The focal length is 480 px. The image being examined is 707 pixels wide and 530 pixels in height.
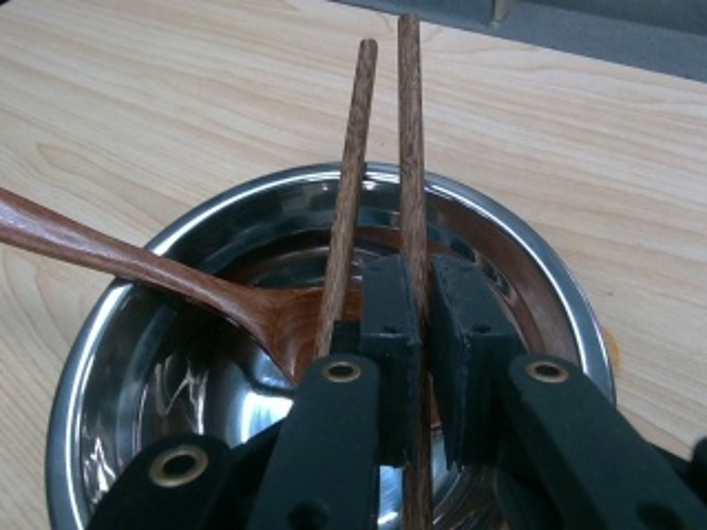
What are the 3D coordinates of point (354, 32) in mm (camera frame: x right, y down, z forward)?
(1, -142, 292)

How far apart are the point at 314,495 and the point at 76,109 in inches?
11.73

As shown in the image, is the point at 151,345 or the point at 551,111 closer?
the point at 151,345

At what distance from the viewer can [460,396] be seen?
7.7 centimetres

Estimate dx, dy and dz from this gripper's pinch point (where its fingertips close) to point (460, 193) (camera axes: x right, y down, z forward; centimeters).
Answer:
(1.8, -2.8, 3.2)

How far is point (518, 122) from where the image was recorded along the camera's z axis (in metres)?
0.230

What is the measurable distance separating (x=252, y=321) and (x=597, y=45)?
137.6 centimetres

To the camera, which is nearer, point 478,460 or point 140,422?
point 478,460

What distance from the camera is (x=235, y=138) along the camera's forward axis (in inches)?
9.77

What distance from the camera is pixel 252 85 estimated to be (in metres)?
0.272

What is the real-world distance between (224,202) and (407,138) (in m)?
0.066

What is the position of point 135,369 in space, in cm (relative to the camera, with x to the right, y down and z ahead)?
(-6.0, 2.9, 13.6)

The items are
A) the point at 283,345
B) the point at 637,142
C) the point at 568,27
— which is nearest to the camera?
the point at 283,345

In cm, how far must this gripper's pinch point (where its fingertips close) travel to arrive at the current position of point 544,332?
4.0

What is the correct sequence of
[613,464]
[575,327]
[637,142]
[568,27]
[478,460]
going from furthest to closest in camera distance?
[568,27] → [637,142] → [575,327] → [478,460] → [613,464]

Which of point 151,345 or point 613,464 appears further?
point 151,345

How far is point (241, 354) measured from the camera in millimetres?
160

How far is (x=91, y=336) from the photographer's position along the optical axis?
0.131m

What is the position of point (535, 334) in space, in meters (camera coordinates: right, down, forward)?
(0.049, 0.019, 0.127)

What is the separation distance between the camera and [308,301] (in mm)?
147

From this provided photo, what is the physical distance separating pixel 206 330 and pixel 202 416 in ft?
0.086

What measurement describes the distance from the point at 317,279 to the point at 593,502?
5.10 inches

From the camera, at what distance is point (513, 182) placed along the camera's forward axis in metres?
0.210

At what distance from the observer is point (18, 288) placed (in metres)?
0.209

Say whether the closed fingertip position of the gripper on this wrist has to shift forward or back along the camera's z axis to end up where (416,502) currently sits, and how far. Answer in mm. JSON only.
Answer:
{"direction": "back", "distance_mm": 30}

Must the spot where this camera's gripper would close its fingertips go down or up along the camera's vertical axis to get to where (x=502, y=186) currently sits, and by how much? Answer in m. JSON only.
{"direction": "up", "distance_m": 0.041}

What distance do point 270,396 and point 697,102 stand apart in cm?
23.9
